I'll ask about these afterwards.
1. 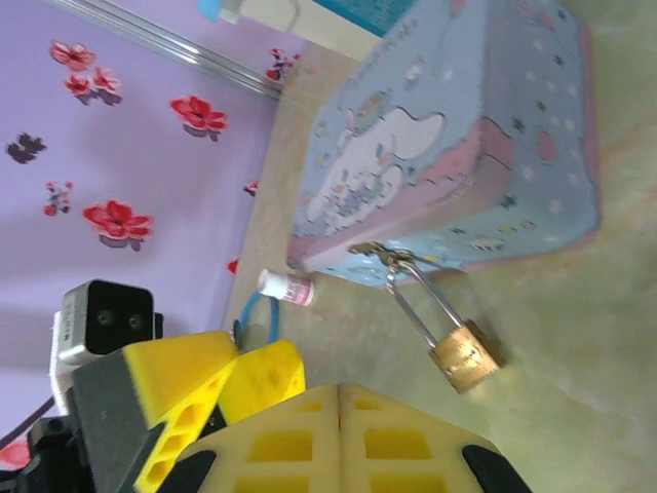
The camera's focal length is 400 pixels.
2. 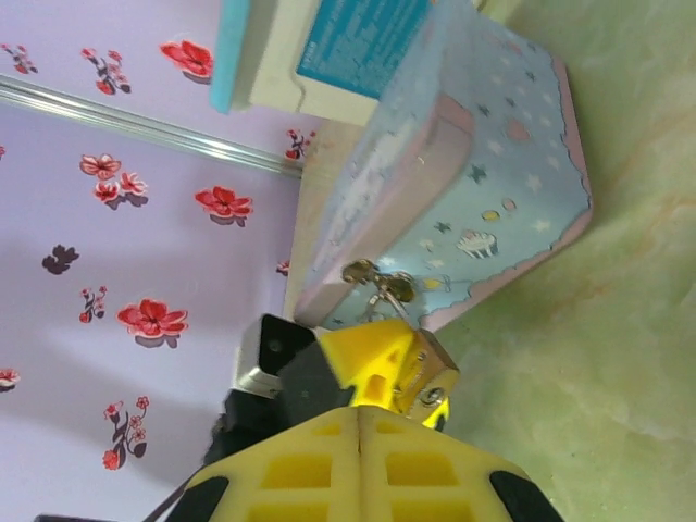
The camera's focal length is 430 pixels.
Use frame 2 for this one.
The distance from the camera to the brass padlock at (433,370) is 0.161 meters.
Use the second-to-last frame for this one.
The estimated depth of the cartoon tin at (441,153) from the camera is 0.155 meters.
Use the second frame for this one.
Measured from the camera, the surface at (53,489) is 0.636 meters away.
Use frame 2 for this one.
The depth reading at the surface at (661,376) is 0.149 meters.
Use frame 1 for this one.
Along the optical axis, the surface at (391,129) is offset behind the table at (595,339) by 0.039 meters.
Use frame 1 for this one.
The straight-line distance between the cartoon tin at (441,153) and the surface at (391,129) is 0.048 meters.
